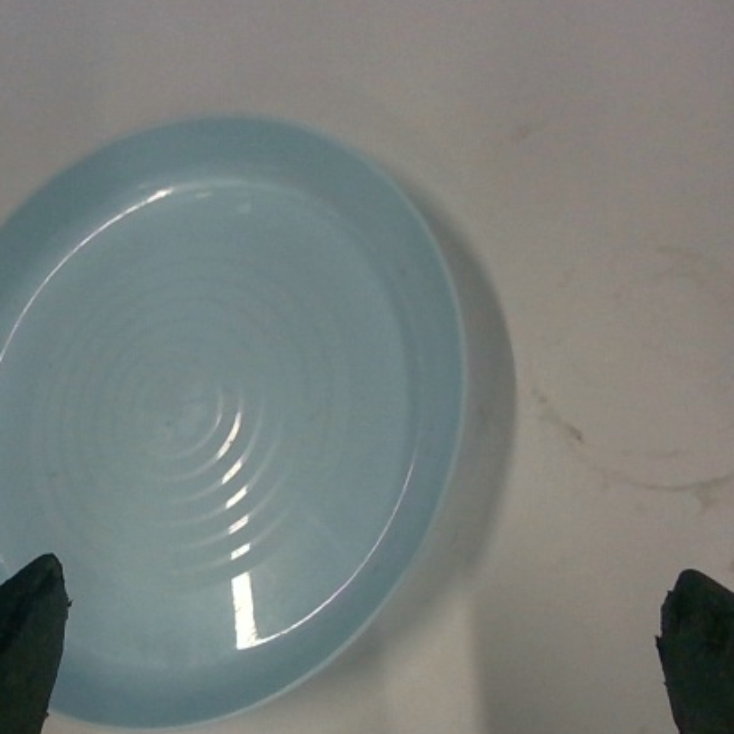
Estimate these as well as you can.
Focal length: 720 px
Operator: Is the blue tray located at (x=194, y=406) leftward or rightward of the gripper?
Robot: left
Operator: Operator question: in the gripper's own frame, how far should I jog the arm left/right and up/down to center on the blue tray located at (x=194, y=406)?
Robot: 4.3 centimeters left, 3.6 centimeters down
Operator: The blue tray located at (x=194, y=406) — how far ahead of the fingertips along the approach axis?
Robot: around 11.7 centimeters
